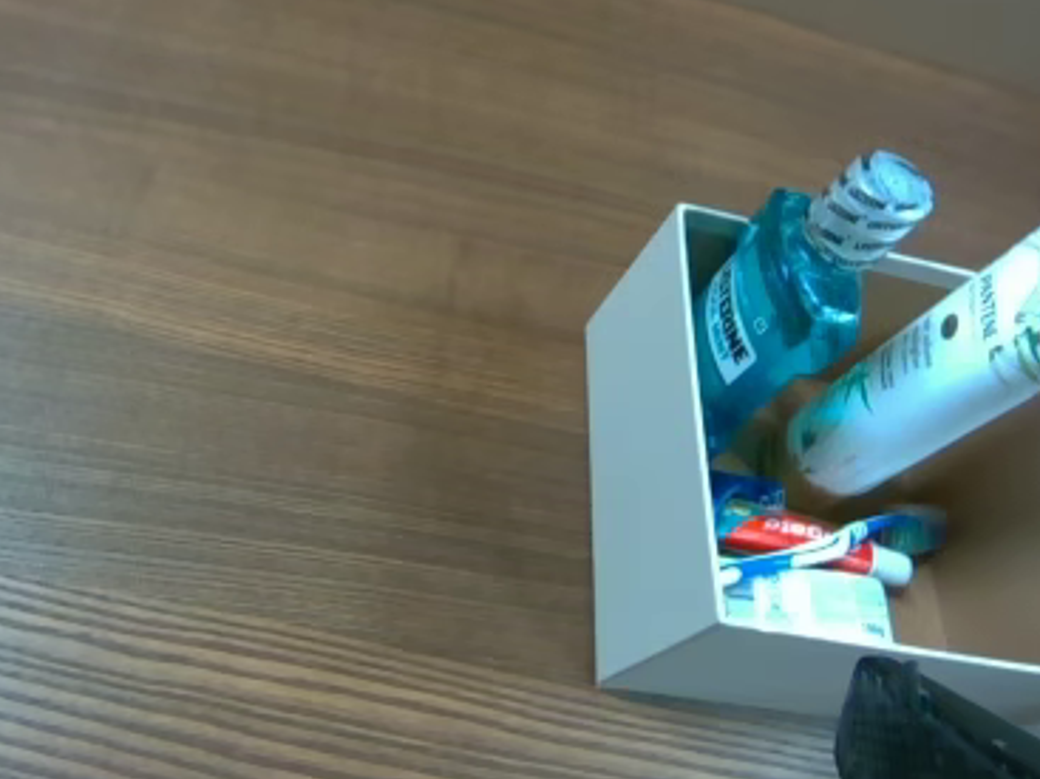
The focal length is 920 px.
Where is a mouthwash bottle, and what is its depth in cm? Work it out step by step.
Position in the image: (777, 307)
Endpoints: (734, 255), (855, 339)
Span in the image = sqrt((855 - 734)**2 + (339 - 255)**2) = 147 px
Physical span ~ 5.9 cm
Depth = focal length * physical span / span in the image = 920 * 5.9 / 147 = 36.9 cm
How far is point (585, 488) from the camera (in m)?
0.432
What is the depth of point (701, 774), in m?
0.378
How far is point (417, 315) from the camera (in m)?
0.460
